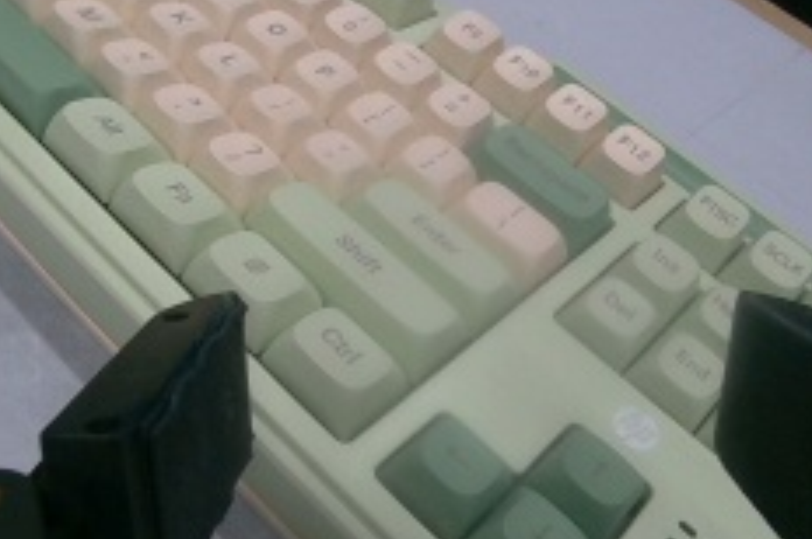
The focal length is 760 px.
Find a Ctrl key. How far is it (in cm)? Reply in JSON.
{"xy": [327, 362], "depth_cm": 13.7}
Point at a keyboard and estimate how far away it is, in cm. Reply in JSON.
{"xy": [197, 85], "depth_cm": 18.0}
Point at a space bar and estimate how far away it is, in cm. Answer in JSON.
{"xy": [1, 47], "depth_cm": 16.5}
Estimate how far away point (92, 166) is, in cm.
15.4
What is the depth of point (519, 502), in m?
0.130
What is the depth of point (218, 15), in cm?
19.5
